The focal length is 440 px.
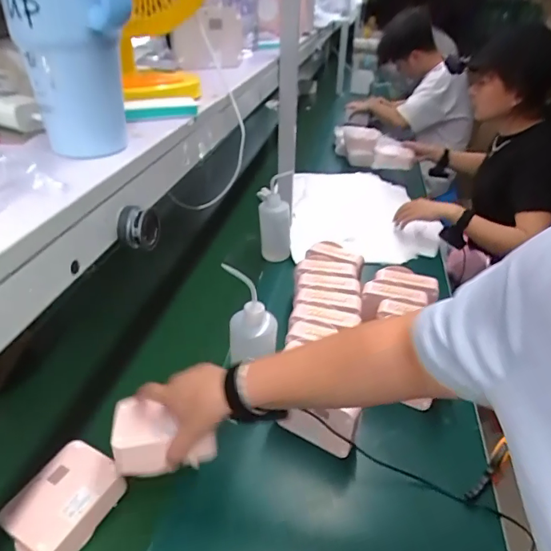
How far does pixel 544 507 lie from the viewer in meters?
0.250

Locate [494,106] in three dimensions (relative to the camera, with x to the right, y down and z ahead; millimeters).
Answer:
(519, -401, 1055)

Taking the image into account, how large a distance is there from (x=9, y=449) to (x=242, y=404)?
0.453m

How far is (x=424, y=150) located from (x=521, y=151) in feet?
1.464

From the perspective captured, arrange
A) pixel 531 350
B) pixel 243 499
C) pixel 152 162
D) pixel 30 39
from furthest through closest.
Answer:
pixel 243 499 > pixel 152 162 > pixel 30 39 > pixel 531 350

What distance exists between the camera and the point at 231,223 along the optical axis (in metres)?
1.421

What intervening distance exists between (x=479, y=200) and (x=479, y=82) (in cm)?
28.6

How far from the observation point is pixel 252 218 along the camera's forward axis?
58.80 inches

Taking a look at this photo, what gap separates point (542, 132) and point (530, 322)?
973mm

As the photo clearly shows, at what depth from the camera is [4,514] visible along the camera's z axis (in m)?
0.537

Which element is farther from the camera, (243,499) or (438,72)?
(438,72)

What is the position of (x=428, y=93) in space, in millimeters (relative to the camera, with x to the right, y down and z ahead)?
(598, -712, 1738)

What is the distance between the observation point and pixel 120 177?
0.377 meters

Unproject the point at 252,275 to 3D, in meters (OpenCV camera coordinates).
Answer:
(-0.055, 0.001, 1.048)

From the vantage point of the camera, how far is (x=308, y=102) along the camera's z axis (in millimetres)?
2395

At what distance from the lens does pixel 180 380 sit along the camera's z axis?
56.2cm

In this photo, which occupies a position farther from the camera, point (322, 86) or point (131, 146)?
point (322, 86)

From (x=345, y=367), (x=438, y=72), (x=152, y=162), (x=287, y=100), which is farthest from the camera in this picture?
(x=438, y=72)

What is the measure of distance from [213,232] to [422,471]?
915 millimetres

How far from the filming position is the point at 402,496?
0.633 metres

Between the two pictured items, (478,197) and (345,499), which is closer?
(345,499)

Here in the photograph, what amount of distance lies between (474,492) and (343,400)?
0.283m

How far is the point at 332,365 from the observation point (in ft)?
1.591
